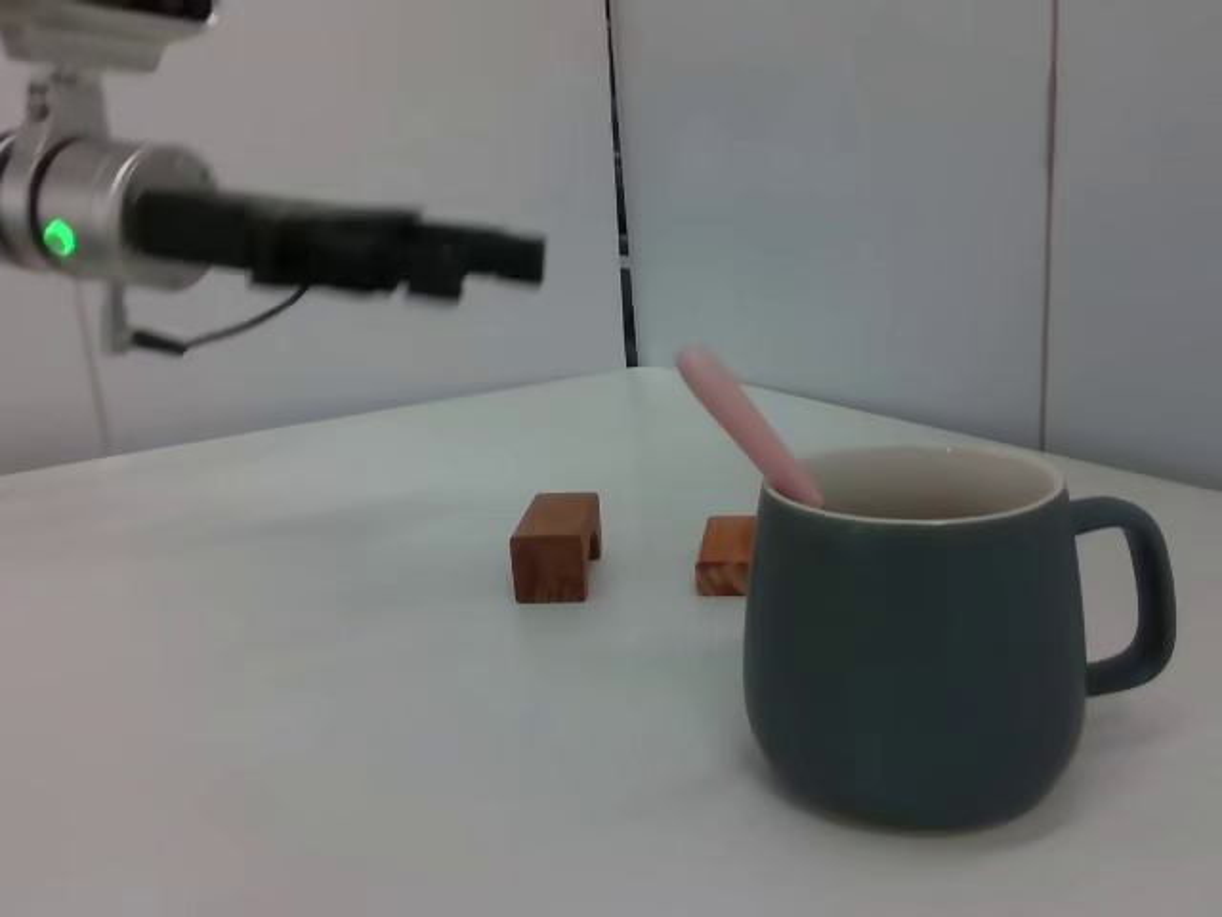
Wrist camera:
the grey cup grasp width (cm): 12
